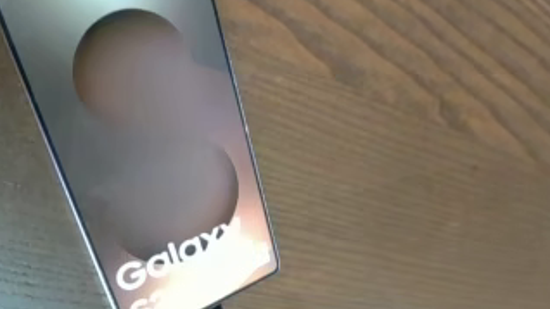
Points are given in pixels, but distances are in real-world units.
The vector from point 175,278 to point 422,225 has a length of 6.2 inches.
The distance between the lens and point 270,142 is 10.1 inches.
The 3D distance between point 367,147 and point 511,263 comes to 6.7 inches.
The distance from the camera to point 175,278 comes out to 9.3 inches.
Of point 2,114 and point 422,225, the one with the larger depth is point 422,225.
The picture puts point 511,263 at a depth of 15.3 inches.
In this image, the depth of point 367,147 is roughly 11.5 inches.
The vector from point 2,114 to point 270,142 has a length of 4.5 inches.
